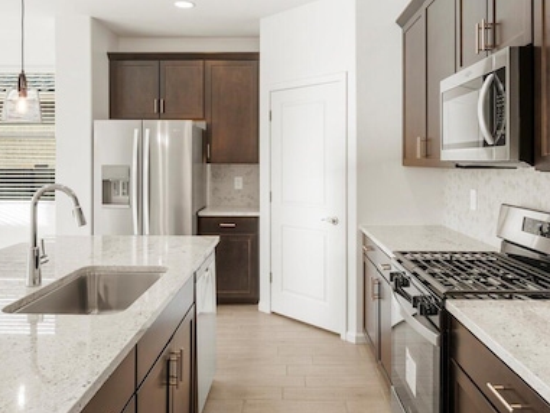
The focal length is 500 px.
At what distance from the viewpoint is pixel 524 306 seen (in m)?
1.62

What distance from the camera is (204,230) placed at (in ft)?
15.5

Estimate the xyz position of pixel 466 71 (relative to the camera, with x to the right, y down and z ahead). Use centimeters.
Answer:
(83, -59, 210)

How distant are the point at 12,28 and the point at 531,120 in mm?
4941

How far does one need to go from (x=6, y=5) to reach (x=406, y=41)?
331 cm

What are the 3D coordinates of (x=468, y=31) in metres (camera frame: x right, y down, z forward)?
(0.91, -0.83, 2.27)

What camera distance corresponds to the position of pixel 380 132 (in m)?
3.67

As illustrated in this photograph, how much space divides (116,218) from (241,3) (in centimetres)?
217

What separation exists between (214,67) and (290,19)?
40.7 inches

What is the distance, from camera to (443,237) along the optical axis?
3.13 metres

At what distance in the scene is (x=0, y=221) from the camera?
551cm

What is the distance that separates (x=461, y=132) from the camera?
225 centimetres

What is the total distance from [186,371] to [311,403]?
90cm

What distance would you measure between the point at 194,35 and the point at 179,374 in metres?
3.87

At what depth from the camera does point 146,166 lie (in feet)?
14.3

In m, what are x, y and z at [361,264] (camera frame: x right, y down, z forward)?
(0.65, 0.42, 3.76)

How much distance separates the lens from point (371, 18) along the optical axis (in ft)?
11.8

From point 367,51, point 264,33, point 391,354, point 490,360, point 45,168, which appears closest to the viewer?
point 490,360

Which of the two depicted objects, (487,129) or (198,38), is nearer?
(487,129)

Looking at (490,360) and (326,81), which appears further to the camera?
(326,81)

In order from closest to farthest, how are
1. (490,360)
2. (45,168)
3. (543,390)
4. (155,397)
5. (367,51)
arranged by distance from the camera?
(543,390) < (490,360) < (155,397) < (367,51) < (45,168)

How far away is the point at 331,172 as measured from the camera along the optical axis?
3.87m

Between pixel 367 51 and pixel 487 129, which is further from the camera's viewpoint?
pixel 367 51
